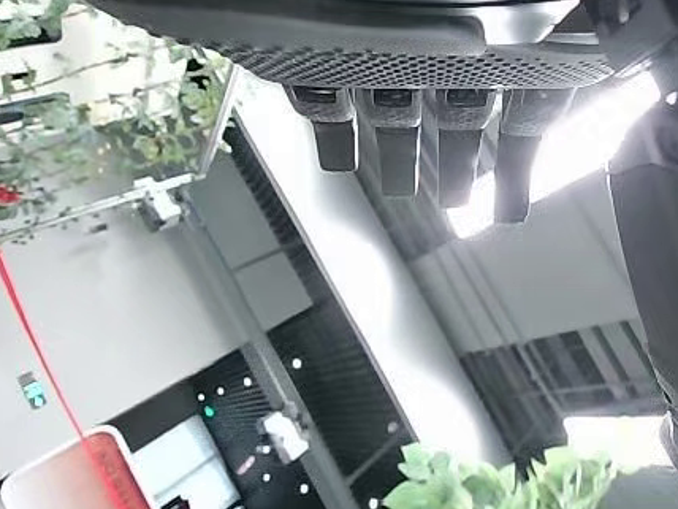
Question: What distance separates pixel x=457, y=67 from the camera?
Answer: ~7.8 cm.

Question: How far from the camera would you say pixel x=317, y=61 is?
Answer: ~8.0 cm.

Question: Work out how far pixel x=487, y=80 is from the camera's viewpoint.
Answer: ~8.4 cm.

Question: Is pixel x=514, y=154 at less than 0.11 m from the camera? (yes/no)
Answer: No.

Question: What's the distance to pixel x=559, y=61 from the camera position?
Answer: ~7.4 cm.

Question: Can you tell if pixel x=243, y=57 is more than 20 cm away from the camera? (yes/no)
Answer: No.

